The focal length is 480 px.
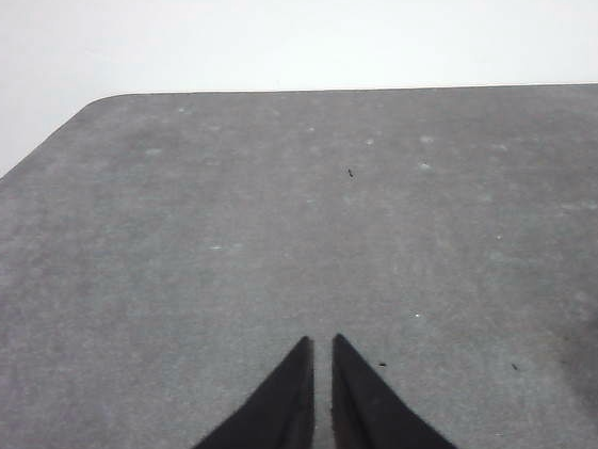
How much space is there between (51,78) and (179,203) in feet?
1.328

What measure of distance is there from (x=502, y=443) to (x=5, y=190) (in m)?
0.465

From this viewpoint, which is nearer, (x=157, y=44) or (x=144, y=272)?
(x=144, y=272)

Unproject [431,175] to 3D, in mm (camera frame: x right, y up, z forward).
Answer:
(128, 47, 463)

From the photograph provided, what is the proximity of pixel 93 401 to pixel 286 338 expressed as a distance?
10.6cm

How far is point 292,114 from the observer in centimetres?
62.4

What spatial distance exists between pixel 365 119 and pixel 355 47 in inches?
5.51

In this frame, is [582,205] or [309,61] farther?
[309,61]

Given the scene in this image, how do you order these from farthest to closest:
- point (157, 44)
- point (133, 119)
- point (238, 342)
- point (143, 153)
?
point (157, 44) > point (133, 119) > point (143, 153) > point (238, 342)

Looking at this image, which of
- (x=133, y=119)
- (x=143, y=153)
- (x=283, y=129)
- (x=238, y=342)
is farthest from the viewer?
(x=133, y=119)

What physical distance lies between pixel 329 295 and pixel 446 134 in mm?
311

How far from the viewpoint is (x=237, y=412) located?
86mm

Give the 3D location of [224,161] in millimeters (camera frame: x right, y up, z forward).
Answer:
(-77, 65, 507)

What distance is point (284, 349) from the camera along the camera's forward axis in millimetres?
280

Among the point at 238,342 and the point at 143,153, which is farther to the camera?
the point at 143,153

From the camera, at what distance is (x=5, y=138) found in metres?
0.750

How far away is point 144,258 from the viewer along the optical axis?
0.365m

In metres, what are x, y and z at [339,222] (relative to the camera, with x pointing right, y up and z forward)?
(0.033, 0.002, 0.397)

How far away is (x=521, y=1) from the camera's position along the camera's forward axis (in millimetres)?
642

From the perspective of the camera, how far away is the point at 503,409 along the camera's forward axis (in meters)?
0.237

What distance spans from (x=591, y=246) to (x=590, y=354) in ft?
0.383

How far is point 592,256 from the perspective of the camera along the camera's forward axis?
34.2cm

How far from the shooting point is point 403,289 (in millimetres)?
320
